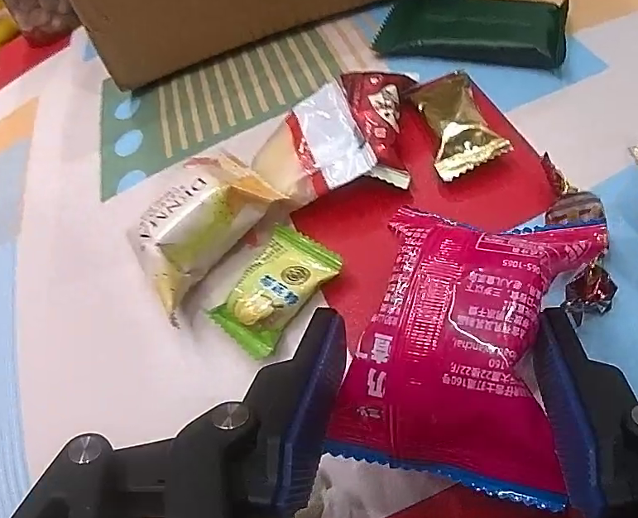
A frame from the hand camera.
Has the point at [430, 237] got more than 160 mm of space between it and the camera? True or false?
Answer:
False
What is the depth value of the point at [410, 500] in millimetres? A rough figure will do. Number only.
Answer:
136
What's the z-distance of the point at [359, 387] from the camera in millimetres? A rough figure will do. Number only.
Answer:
105
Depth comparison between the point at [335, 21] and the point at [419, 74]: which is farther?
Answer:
point at [335, 21]
